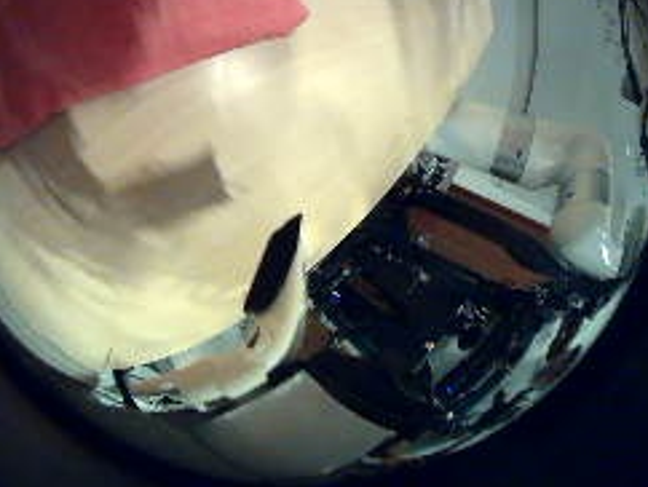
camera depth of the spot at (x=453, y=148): 25 cm.
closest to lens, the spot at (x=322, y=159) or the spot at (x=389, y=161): The spot at (x=322, y=159).
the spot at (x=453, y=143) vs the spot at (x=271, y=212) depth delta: 13 cm.
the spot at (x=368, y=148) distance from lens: 14 cm.
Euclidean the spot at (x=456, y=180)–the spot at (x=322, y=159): 162 cm.
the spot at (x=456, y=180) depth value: 137 cm.
